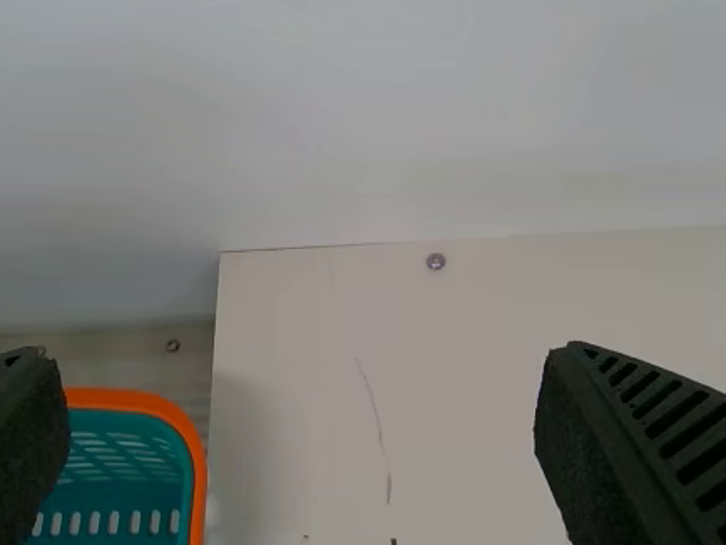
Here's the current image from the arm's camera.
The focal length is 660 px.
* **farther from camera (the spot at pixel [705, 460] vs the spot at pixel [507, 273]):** the spot at pixel [507, 273]
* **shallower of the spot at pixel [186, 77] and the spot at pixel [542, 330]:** the spot at pixel [186, 77]
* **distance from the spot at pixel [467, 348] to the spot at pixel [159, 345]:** 0.310 m
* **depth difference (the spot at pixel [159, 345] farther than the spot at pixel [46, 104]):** 0.236 m
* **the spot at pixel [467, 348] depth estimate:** 0.486 m
